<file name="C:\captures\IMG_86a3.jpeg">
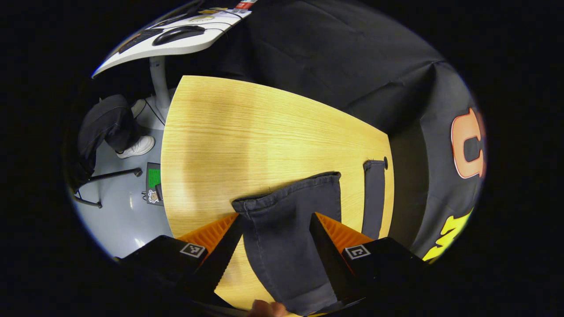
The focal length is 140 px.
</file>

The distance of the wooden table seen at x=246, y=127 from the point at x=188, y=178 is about ten centimetres.
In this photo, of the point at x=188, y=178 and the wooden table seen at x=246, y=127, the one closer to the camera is the point at x=188, y=178.
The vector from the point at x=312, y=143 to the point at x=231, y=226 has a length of eighteen centimetres.
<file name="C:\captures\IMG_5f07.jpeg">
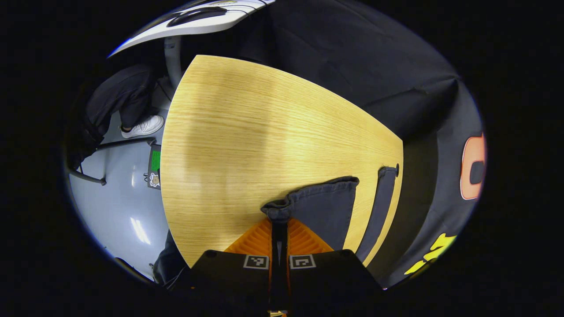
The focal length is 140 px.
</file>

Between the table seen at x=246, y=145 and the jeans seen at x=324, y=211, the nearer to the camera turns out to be the table.
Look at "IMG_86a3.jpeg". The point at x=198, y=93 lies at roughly fourteen centimetres from the camera.
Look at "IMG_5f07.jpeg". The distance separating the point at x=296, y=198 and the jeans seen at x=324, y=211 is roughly six centimetres.
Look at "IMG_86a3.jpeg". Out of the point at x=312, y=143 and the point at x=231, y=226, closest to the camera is the point at x=231, y=226.
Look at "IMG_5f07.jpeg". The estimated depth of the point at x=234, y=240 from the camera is thirteen centimetres.
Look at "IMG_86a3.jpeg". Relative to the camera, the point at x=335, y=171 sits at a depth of twenty-six centimetres.
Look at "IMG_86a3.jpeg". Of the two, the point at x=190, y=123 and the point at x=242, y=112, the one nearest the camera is the point at x=190, y=123.
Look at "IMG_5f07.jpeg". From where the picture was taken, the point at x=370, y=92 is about fifty-four centimetres away.
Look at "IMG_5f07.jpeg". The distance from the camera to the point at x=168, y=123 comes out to nine centimetres.
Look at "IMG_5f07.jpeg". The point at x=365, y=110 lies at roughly sixty-five centimetres from the camera.
